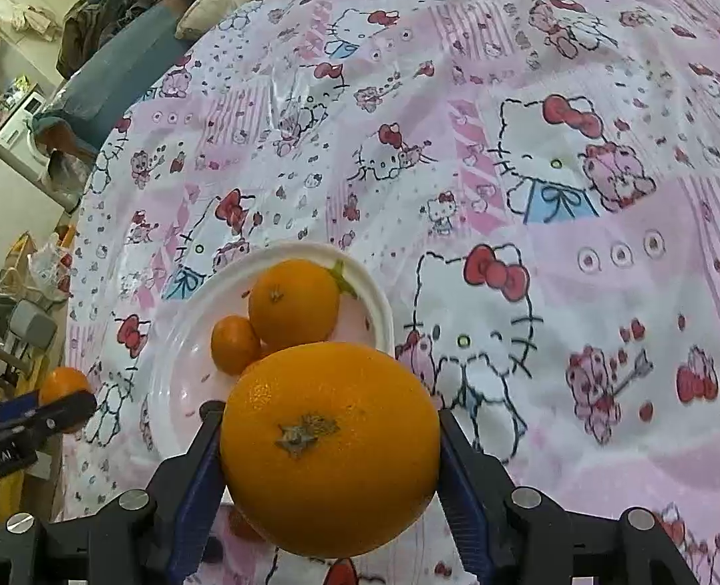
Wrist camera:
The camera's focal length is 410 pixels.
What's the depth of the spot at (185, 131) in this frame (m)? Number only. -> 0.489
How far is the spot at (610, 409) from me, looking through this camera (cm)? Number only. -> 18.5
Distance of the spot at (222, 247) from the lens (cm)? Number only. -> 37.7
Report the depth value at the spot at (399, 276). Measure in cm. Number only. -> 27.7
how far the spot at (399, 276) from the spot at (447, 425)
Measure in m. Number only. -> 0.181
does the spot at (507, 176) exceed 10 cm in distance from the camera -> Yes
